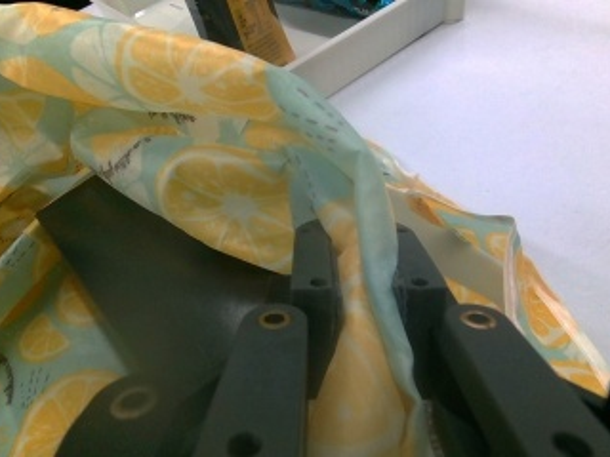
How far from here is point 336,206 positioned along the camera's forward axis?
0.107 meters

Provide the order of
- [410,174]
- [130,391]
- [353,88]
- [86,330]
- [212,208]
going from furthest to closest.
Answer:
[353,88] > [410,174] > [86,330] > [212,208] > [130,391]

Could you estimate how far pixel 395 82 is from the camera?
273mm

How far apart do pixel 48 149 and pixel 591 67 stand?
0.962 ft

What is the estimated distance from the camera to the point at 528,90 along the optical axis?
0.240 meters

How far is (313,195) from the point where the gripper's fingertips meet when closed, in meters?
0.018

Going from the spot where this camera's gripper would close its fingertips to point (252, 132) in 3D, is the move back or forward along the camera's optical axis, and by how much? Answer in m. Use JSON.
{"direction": "forward", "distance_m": 0.025}

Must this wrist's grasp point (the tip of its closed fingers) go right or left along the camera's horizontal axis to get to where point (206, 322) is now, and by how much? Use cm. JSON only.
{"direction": "left", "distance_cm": 3.9}

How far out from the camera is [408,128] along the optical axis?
24.2 cm

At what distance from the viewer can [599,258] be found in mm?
167

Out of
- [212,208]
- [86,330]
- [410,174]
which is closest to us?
[212,208]

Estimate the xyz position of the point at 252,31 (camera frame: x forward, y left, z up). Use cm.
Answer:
(24.9, 3.1, 11.9)

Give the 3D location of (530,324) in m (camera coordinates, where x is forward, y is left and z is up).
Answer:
(0.140, -0.077, -0.033)

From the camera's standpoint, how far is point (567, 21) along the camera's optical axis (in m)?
0.274

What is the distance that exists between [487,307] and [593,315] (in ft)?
0.365

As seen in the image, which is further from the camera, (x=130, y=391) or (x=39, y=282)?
(x=39, y=282)

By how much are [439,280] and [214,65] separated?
0.068 meters

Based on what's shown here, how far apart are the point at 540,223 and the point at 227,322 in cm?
14.7

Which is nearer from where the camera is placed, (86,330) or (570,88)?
(86,330)

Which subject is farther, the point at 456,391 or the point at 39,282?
the point at 39,282

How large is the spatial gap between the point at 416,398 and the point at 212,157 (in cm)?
10.5

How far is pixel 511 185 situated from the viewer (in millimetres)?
200

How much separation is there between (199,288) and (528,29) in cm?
28.3

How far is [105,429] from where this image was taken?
54mm

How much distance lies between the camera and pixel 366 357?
0.079 meters

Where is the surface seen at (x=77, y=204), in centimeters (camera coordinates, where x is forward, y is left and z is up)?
(17.9, 9.8, 1.0)

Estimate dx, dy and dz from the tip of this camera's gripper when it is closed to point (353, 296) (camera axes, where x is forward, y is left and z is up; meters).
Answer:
(-0.027, 0.001, -0.008)
